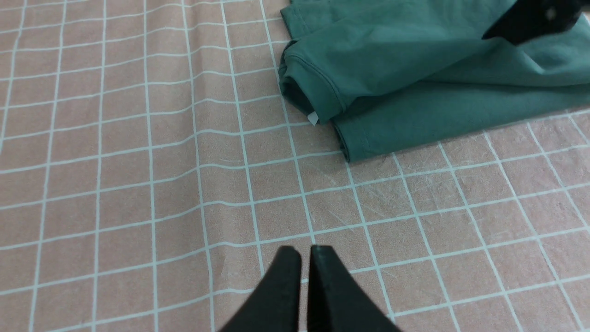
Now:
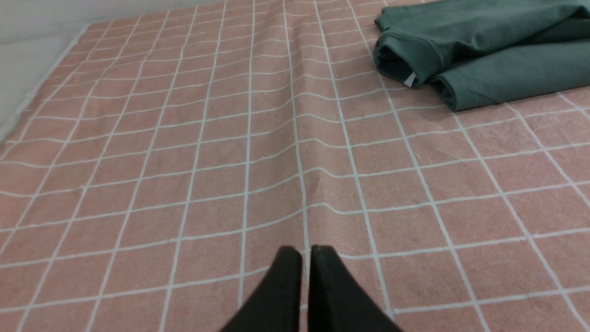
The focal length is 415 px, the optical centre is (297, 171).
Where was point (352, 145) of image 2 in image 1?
[255, 202]
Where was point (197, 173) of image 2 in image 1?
[101, 234]
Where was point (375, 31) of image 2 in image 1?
[281, 28]
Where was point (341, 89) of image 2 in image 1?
[245, 117]
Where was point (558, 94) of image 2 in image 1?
[438, 143]
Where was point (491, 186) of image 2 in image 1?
[369, 257]
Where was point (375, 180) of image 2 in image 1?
[275, 249]
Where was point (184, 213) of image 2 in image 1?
[94, 289]
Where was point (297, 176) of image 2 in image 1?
[203, 250]
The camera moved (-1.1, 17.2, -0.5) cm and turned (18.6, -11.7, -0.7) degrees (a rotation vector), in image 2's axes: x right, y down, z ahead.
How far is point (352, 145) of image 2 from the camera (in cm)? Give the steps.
Same point in image 1: (255, 202)
Lens distortion: small
With the camera's turn undone = (255, 202) rotated by (-18.6, 11.7, 0.7) degrees = (340, 347)
Shift in y = 347 - 145 = 202 px
Pixels from centre = 347 - 171 = 176 px
Depth = (focal length * move down - pixels from centre * move ahead) / shift = (415 * 17.2 - 176 * (-0.5)) / 202 = (7138 - (-88)) / 202 = 7226 / 202 = 35.8 cm
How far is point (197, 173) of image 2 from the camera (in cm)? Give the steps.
Same point in image 1: (101, 234)
Lens distortion: small
With the camera's turn undone = (101, 234) rotated by (-18.6, 11.7, 0.7) degrees = (181, 372)
Shift in y = 372 - 173 = 199 px
Pixels from centre = 372 - 171 = 201 px
Depth = (focal length * move down - pixels from centre * move ahead) / shift = (415 * 17.2 - 201 * (-0.5)) / 199 = (7138 - (-100.5)) / 199 = 7238.5 / 199 = 36.4 cm
